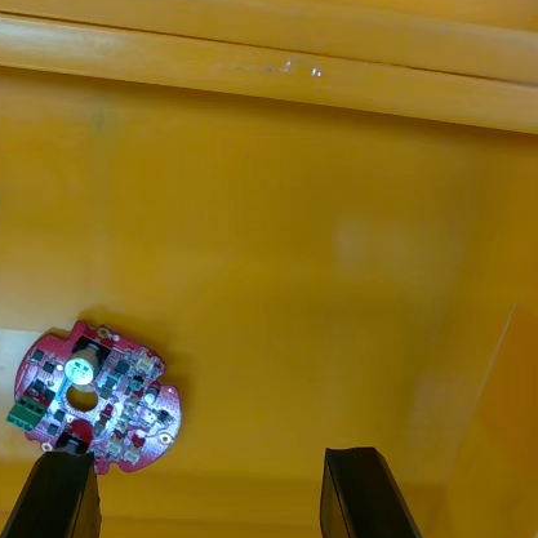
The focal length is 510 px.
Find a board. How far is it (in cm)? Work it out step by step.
Pixel: (97, 408)
Endpoints: (19, 366), (179, 432)
Size in the image = √((179 − 19)² + (432 − 366)²) = 173 px
Actual size ≈ 9.2 cm
Distance = focal length × actual size / size in the image = 510 × 9.2 / 173 = 27.1 cm
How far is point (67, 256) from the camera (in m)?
0.25
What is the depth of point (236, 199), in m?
0.24
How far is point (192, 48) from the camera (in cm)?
15.5
